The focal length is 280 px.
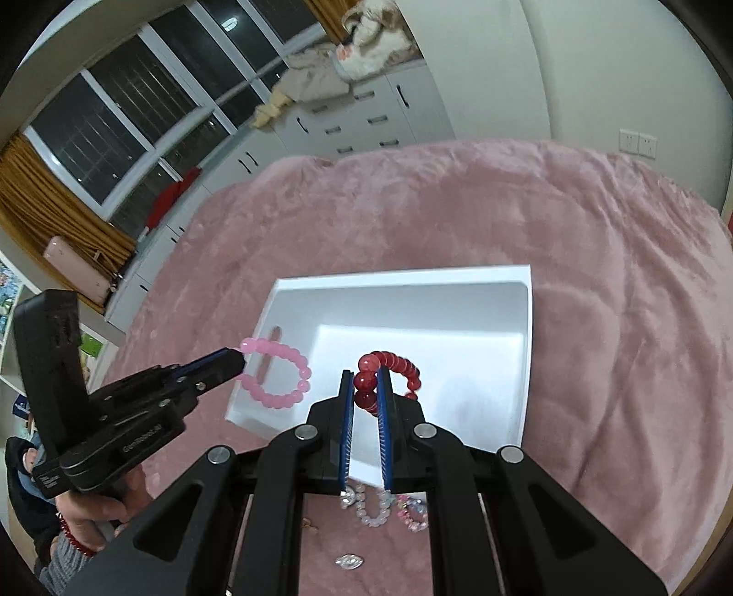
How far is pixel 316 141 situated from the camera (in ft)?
5.540

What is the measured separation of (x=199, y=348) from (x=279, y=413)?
291mm

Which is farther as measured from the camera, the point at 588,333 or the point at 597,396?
the point at 588,333

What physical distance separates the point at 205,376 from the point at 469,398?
24.1cm

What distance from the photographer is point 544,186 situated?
317 mm

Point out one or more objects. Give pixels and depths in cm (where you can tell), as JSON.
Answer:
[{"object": "pink bead bracelet", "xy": [293, 366]}, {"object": "pastel bracelet", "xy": [411, 510]}, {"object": "white open box", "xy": [407, 282], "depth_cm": 25.0}, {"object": "clear bead bracelet", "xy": [374, 510]}, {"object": "red bead bracelet", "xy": [394, 363]}]

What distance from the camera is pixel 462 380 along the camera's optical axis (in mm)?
277

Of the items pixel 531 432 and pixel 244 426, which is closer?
pixel 531 432

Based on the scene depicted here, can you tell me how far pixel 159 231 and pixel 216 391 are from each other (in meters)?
1.506

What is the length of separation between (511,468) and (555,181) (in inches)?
16.24

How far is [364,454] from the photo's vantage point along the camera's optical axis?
0.886 ft

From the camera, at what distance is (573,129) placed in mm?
643

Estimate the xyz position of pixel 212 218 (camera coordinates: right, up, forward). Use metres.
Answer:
(-0.559, 0.316, 0.885)

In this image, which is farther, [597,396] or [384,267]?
[384,267]

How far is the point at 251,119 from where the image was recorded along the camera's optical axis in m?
2.063

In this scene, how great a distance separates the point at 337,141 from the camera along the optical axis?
5.322 ft

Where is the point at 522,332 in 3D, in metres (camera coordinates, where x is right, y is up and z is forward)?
(0.163, -0.028, 0.262)

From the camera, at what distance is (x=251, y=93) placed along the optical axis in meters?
2.019
